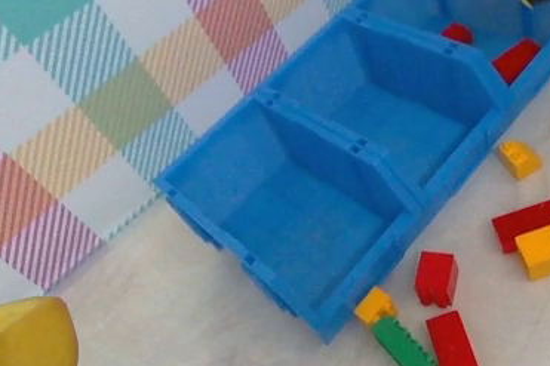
Input: If both sat the same distance from one lamp, which of the blue tray located at (323, 174) or the red lego located at (435, 283) would cast the larger shadow? Return JSON.
Output: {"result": "the blue tray"}
Input: Should the robot plan a wider path for the blue tray located at (323, 174) than for the red lego located at (435, 283)? Return JSON.
Output: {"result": "yes"}
